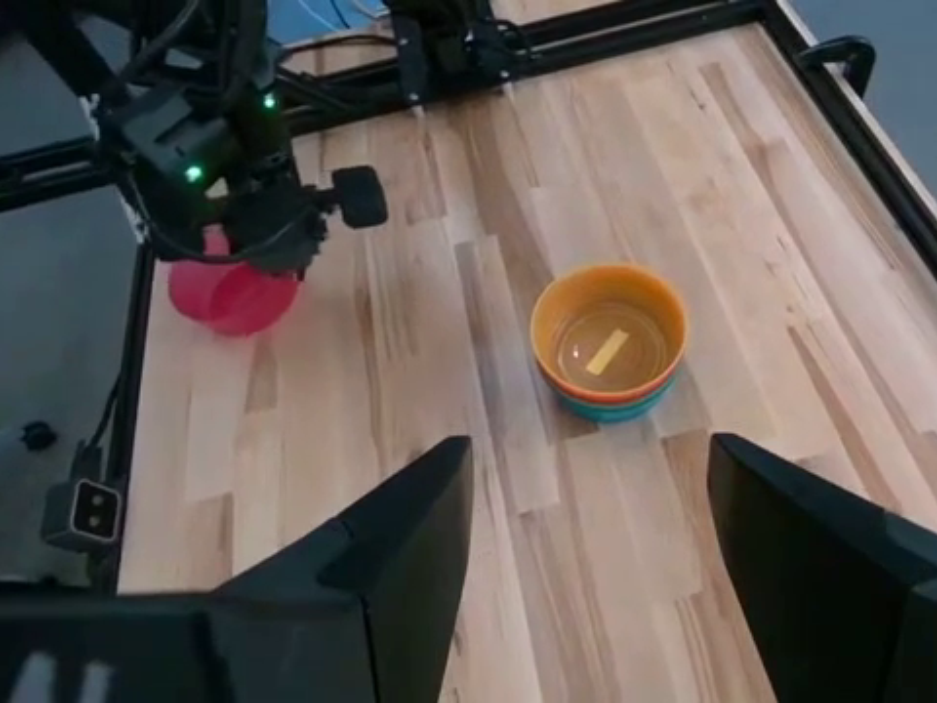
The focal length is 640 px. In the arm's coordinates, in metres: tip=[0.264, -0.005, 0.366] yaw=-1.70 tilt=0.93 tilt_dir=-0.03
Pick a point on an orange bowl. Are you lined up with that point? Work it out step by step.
Orange bowl: pixel (613, 336)
Spot straight below the gripper: (629, 676)
Error right in the picture ≈ 0.005 m, ignoring height (the point only appears left of the landing spot because of the viewpoint)
Error up in the picture ≈ 0.263 m
Picture right, in the arm's axes = (cos(yaw), sin(yaw)) = (cos(-1.70), sin(-1.70)) = (-0.129, -0.992)
Picture up, in the arm's axes = (-sin(yaw), cos(yaw)) = (0.992, -0.129)
Move = error right × picture right + error up × picture up = 0.005 × (-0.129, -0.992) + 0.263 × (0.992, -0.129) = (0.260, -0.039) m
Target = tip + move = (0.264, -0.005) + (0.260, -0.039) = (0.524, -0.044) m
Distance to move = √(0.260² + (-0.039)²) = 0.263 m
Lined up (within 0.02 m)? 0.263 ≥ 0.02, so no
